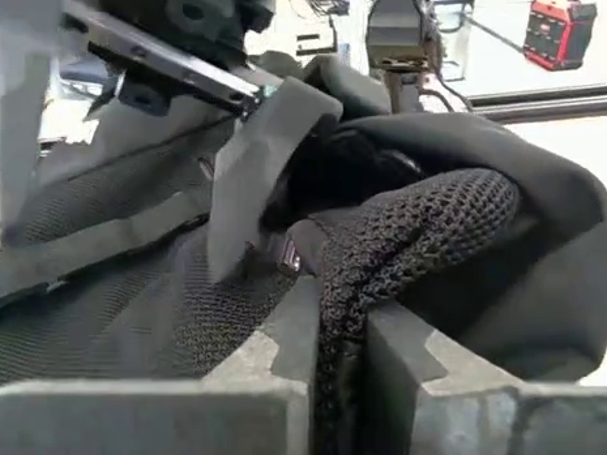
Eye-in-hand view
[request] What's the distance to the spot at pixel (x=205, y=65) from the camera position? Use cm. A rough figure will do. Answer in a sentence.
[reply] The spot at pixel (x=205, y=65) appears at a camera distance of 16 centimetres.
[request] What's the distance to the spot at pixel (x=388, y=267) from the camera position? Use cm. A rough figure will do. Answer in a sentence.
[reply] The spot at pixel (x=388, y=267) appears at a camera distance of 9 centimetres.
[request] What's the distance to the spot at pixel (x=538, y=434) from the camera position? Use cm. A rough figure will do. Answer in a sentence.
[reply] The spot at pixel (x=538, y=434) appears at a camera distance of 4 centimetres.
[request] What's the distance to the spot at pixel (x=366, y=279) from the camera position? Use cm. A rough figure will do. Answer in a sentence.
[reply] The spot at pixel (x=366, y=279) appears at a camera distance of 9 centimetres.
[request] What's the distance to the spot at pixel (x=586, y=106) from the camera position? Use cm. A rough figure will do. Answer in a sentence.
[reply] The spot at pixel (x=586, y=106) appears at a camera distance of 57 centimetres.
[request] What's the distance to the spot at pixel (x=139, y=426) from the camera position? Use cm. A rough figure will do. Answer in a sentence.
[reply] The spot at pixel (x=139, y=426) appears at a camera distance of 3 centimetres.
